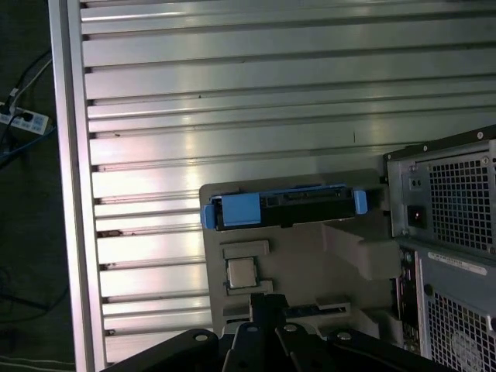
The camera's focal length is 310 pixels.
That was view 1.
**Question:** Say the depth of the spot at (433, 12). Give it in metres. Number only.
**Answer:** 0.382

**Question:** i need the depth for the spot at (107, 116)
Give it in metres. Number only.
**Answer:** 0.373

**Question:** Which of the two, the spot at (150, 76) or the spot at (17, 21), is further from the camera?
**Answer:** spot at (17, 21)

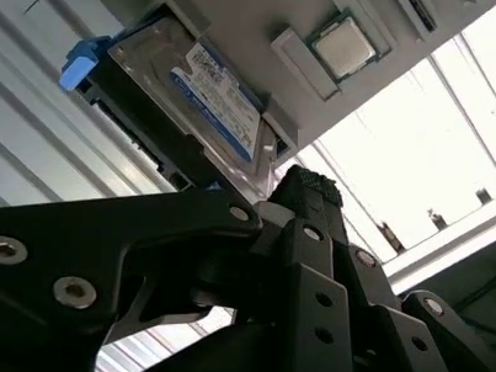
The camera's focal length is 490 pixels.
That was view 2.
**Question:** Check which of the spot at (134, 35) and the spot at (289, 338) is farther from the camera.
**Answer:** spot at (134, 35)

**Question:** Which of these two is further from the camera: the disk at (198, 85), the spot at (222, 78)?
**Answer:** spot at (222, 78)

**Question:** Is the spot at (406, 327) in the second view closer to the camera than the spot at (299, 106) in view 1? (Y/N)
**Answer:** Y

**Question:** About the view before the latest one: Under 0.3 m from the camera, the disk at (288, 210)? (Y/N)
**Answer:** Y

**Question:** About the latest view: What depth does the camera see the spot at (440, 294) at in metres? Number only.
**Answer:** 1.395

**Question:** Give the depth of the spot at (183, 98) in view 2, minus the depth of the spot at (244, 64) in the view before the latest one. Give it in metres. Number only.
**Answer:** -0.146

